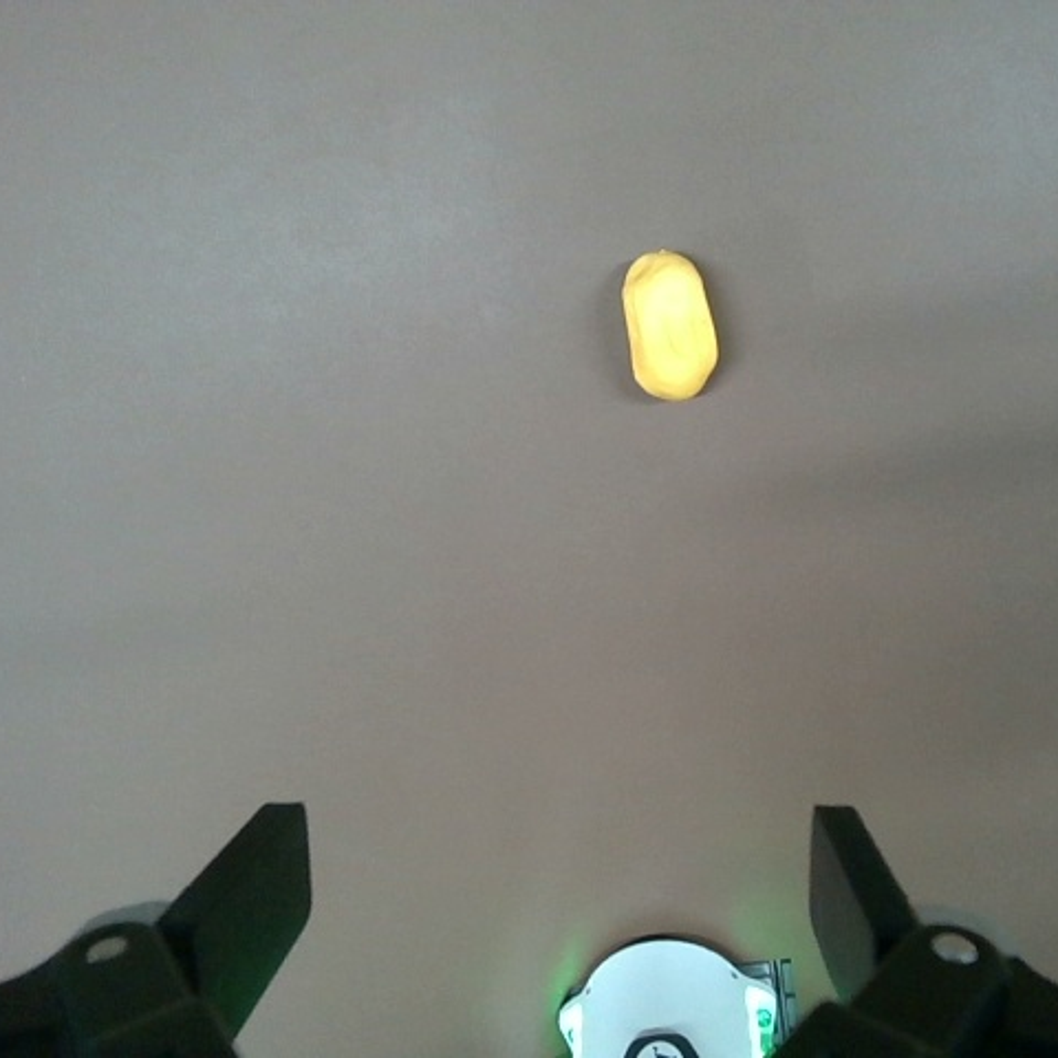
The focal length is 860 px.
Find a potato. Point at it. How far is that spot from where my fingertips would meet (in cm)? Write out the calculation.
Where the fingertips would meet: pixel (561, 861), depth ≈ 16.4 cm
Potato: pixel (664, 296), depth ≈ 49.7 cm
Forward = object depth - fingertip depth = 49.7 - 16.4 = 33.3 cm
Right of the fingertips ≈ 3.9 cm
Down from the fingertips ≈ -20.3 cm
Straight-line distance = √(forward² + right² + down²) = √(33.3² + 3.9² + (-20.3)²) = 39.2 cm
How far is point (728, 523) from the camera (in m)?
0.60
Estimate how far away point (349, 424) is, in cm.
59.0
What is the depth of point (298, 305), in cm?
57.1
